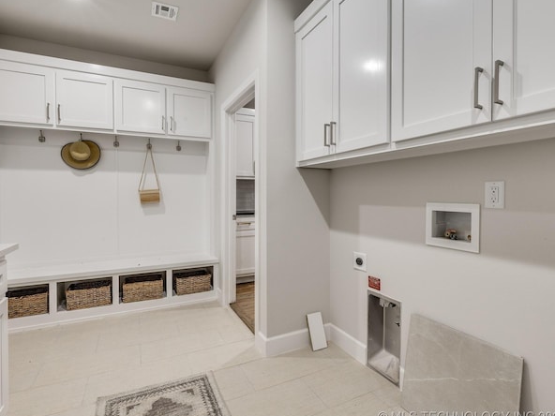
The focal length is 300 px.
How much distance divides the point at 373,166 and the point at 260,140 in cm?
83

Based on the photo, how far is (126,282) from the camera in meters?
3.11

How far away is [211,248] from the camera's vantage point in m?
3.56

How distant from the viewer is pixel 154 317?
113 inches

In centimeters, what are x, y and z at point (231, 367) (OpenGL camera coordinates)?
(-32, -109, -203)

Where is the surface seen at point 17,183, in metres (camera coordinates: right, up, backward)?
(-2.53, 0.24, -2.81)

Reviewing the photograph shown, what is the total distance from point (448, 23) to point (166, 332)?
110 inches

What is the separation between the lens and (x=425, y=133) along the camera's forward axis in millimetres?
1279

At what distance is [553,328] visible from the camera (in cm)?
120

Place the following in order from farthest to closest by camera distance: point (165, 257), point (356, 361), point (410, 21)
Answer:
1. point (165, 257)
2. point (356, 361)
3. point (410, 21)

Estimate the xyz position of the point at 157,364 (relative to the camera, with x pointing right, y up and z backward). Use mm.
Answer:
(-847, -1094, -2068)

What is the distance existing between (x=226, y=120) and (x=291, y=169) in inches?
46.7

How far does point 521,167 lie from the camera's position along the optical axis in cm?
127

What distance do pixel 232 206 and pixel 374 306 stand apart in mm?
1705

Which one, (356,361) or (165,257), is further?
(165,257)

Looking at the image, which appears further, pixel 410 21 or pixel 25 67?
pixel 25 67

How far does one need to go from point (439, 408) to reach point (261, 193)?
5.26ft

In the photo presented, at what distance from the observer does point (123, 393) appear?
1747mm

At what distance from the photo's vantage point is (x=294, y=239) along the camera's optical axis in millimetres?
2245

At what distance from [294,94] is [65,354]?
8.48 ft

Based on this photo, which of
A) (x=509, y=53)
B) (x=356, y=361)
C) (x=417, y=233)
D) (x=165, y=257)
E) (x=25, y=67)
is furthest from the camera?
(x=165, y=257)

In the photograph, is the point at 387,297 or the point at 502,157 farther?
the point at 387,297

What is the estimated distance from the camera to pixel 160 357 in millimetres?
2151
